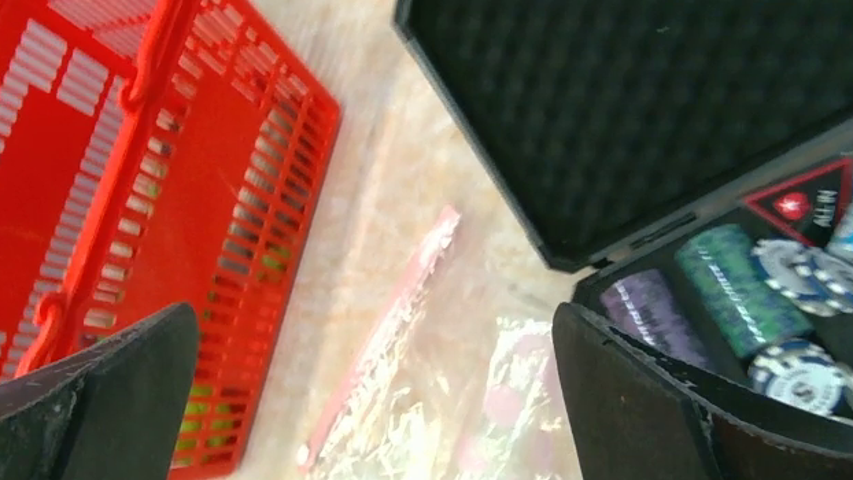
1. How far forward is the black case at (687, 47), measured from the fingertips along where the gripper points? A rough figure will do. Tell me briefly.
Something like 231mm.
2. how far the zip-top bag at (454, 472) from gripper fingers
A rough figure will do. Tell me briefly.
339mm in a straight line.
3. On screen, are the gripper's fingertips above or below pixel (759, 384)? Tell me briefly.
In the picture, the gripper's fingertips are above pixel (759, 384).
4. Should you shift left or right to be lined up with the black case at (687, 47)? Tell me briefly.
Right!
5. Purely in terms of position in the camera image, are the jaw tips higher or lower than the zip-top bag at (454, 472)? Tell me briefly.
The jaw tips are higher in the camera image.
